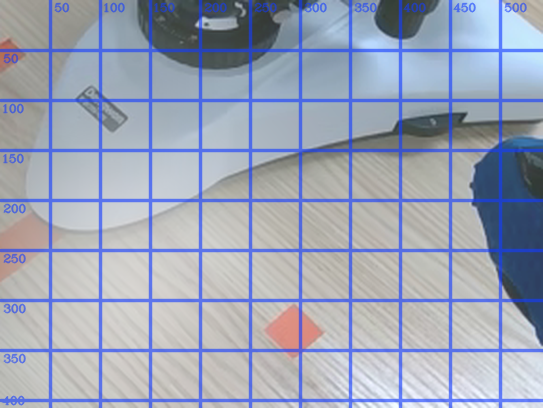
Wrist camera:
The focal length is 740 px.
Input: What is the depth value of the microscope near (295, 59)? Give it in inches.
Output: 13.1
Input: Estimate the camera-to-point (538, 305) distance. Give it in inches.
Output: 4.2
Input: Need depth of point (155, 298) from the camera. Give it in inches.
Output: 13.1
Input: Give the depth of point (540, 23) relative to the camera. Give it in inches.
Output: 19.3
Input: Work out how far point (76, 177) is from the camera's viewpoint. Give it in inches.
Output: 12.4
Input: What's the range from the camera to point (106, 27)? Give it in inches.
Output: 13.0
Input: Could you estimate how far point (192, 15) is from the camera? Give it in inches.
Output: 12.4
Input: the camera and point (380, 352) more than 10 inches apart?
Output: Yes.
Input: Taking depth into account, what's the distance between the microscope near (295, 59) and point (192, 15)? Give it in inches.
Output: 2.0
